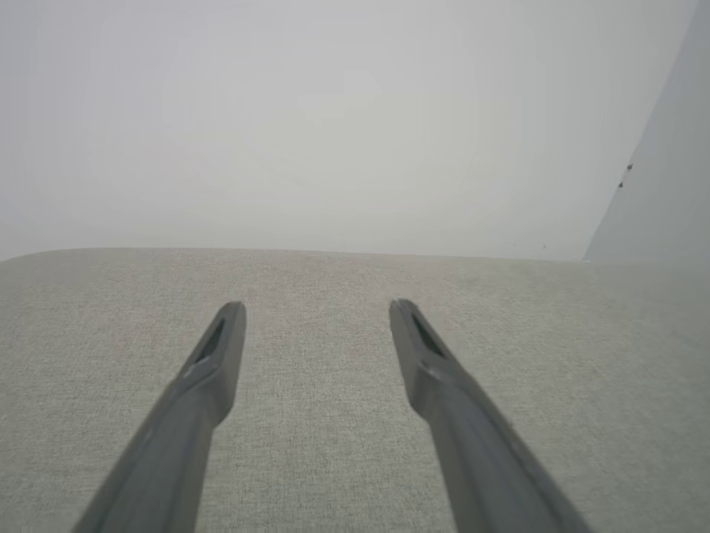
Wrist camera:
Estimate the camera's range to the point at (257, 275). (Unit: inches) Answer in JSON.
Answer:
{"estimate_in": 15.8}
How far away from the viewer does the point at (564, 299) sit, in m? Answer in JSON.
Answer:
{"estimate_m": 0.432}
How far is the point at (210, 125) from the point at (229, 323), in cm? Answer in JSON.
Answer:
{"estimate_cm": 51.2}
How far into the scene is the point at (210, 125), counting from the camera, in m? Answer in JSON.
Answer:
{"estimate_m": 0.515}
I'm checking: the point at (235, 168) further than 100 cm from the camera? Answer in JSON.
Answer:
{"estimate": false}
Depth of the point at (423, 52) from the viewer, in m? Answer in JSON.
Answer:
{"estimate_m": 0.537}
